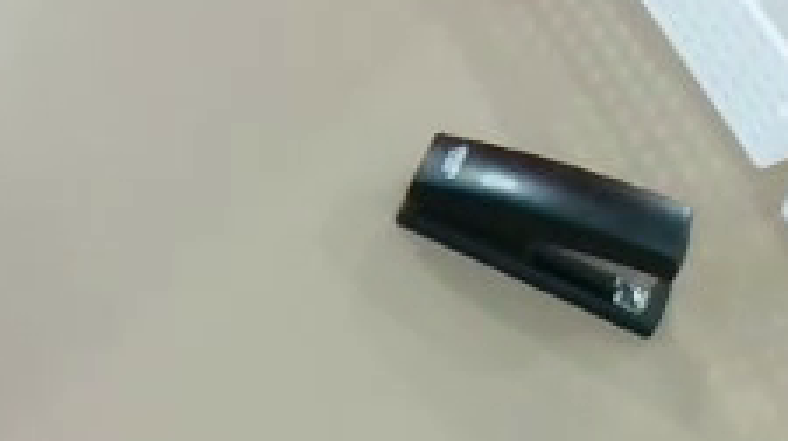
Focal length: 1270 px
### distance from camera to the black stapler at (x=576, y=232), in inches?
The camera is 19.5 in from the black stapler at (x=576, y=232).

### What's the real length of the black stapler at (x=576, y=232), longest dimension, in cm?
I'd put the black stapler at (x=576, y=232) at 10.9 cm.

